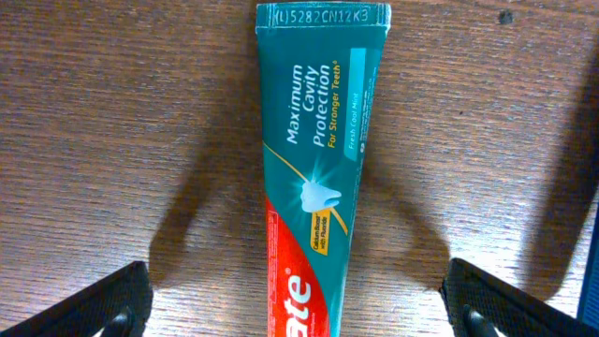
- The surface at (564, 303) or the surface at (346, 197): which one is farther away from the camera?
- The surface at (564, 303)
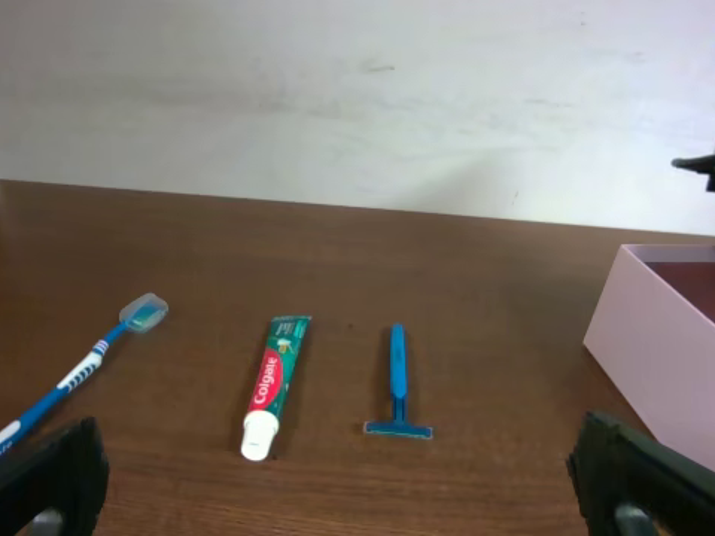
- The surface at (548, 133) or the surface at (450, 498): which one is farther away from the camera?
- The surface at (548, 133)
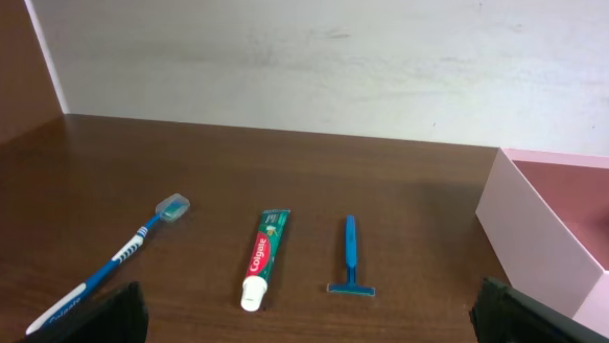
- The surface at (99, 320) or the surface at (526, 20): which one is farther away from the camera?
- The surface at (526, 20)
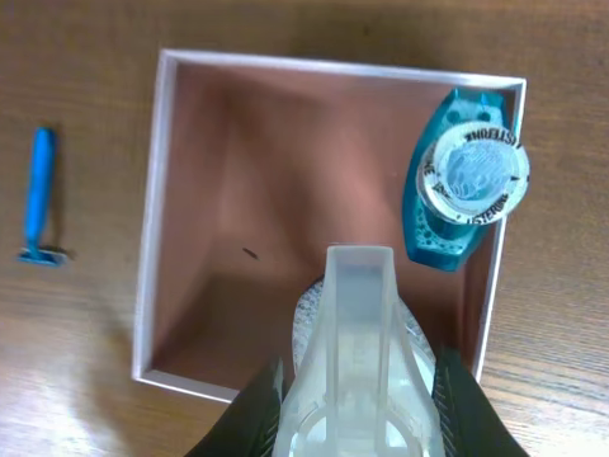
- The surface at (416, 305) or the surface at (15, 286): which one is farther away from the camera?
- The surface at (15, 286)
